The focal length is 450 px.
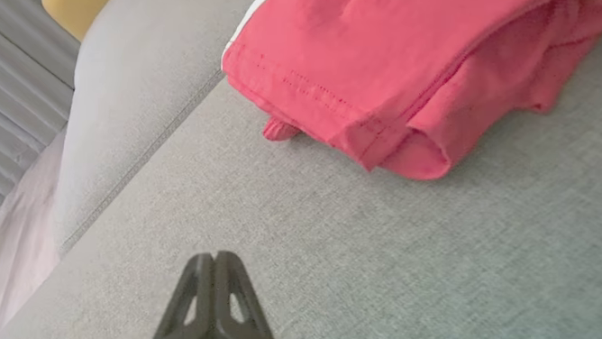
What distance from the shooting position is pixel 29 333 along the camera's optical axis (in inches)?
12.89

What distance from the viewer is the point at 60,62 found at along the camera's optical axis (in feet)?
10.99

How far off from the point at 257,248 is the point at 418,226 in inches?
3.06

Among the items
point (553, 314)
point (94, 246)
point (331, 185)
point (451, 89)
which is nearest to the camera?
point (553, 314)

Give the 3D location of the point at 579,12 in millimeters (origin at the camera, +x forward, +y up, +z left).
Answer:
(179, 53, -94)

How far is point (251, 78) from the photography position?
24.2 cm

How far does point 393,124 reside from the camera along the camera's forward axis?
7.06 inches

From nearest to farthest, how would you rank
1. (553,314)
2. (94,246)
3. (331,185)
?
(553,314)
(331,185)
(94,246)

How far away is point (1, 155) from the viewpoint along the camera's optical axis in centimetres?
336.4

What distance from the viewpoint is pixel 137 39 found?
950 mm

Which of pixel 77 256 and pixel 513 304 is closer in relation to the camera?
pixel 513 304

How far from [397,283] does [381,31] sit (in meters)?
0.10

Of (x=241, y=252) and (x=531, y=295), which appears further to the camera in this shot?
(x=241, y=252)

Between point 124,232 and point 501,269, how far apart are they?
10.42 inches

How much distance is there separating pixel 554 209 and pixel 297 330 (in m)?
0.10

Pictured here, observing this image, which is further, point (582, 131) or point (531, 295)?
point (582, 131)

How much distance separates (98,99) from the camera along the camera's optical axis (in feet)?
2.77

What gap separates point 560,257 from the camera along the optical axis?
0.477 feet

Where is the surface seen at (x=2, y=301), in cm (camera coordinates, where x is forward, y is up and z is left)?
(177.2, -59.7, 136.9)

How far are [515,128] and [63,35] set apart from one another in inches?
149.20

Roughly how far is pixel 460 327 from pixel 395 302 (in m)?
0.02

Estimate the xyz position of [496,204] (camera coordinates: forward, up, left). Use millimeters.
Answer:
(166, -13, -65)

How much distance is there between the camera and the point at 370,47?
19.8cm
